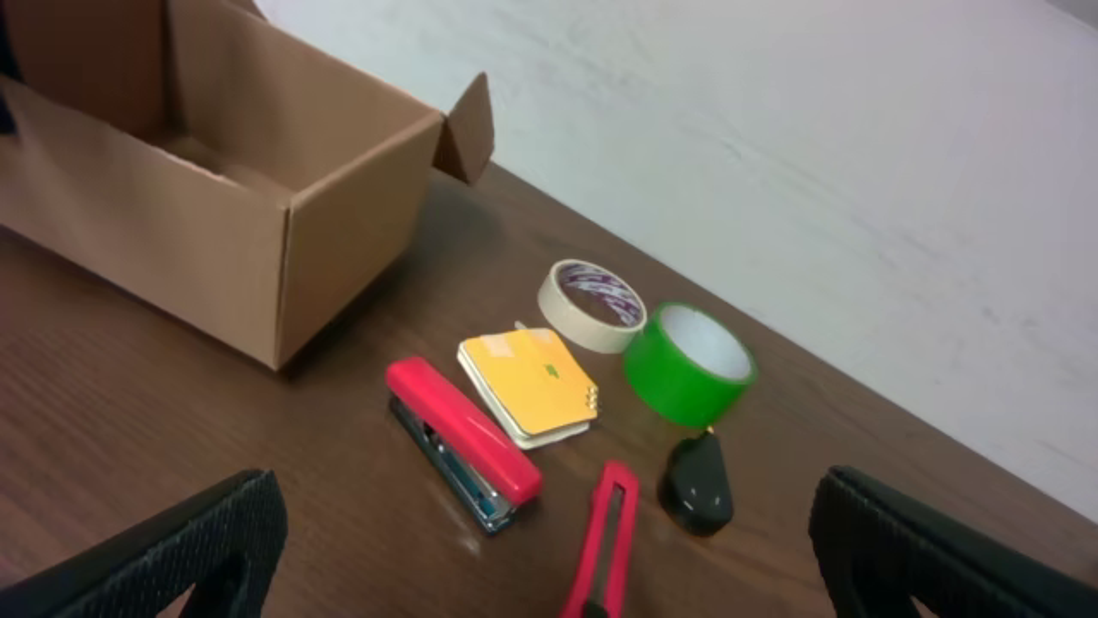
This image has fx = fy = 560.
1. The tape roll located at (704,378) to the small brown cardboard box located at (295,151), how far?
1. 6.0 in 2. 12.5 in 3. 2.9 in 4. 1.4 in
2
